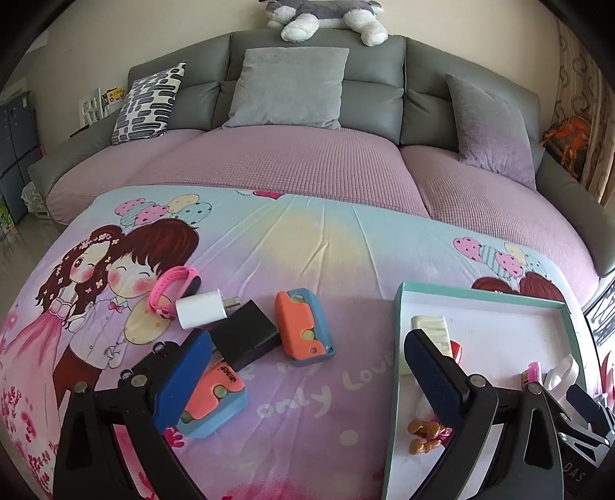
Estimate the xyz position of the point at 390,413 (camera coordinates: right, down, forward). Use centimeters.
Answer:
(6.8, 12.0, 15.6)

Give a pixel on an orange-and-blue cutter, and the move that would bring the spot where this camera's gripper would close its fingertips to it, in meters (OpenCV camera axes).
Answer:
(213, 400), offset (-0.069, 0.067, 0.016)

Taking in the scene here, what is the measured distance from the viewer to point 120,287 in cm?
22.7

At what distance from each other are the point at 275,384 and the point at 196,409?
0.07 meters

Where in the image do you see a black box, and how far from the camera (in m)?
(246, 334), 0.182 m

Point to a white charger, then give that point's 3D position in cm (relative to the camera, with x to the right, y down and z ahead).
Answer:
(202, 307), at (-8.7, 3.6, 18.3)

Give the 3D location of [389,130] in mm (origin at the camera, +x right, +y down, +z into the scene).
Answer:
(311, -504, 748)

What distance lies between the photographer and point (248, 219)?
1.037ft

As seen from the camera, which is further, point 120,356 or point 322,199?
point 322,199

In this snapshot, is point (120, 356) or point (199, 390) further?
point (120, 356)

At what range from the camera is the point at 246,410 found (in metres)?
0.16

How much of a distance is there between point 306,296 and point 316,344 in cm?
4.9

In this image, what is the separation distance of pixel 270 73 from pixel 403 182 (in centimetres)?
60.1

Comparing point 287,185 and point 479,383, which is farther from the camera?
point 287,185

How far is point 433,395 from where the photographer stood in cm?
7.6

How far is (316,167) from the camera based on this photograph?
45.7cm

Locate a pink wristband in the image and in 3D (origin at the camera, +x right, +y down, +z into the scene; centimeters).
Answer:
(173, 289), at (-14.9, 2.7, 23.4)

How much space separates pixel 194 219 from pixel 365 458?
350mm

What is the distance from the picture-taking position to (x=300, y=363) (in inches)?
7.15

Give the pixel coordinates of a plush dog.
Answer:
[327, 15]

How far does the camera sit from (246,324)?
0.19m

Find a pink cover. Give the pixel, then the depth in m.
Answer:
(288, 157), 0.484 m

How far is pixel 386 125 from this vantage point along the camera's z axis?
2.416ft
